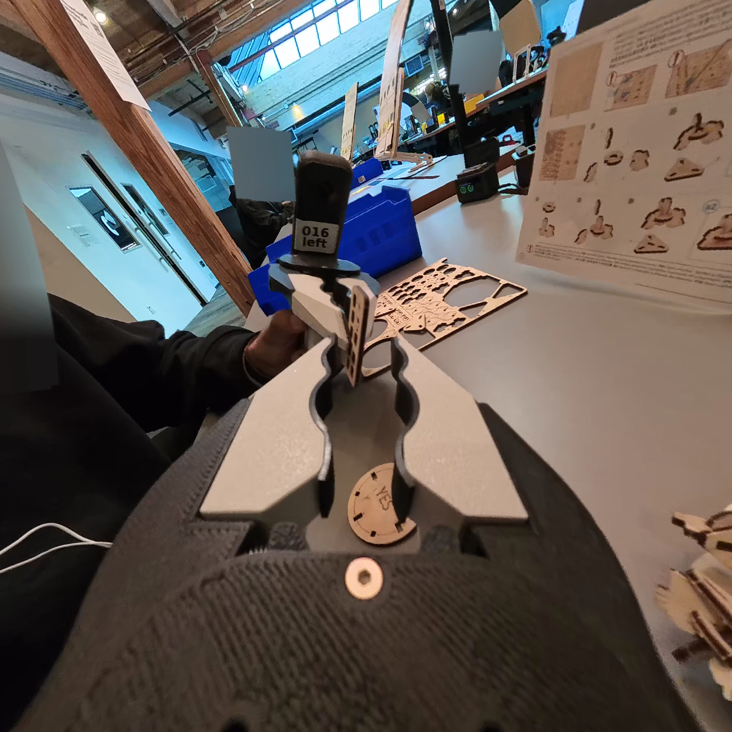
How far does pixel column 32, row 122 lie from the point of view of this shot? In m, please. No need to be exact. Approximately 3.5 m.
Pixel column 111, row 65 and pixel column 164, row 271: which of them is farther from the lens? Pixel column 164, row 271.
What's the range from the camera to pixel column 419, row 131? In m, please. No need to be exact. Approximately 4.5 m.
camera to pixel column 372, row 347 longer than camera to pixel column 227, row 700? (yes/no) Yes.
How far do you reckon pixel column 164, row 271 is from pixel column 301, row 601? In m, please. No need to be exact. Approximately 5.6 m.
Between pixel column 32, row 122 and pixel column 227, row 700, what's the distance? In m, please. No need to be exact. Approximately 5.8 m.
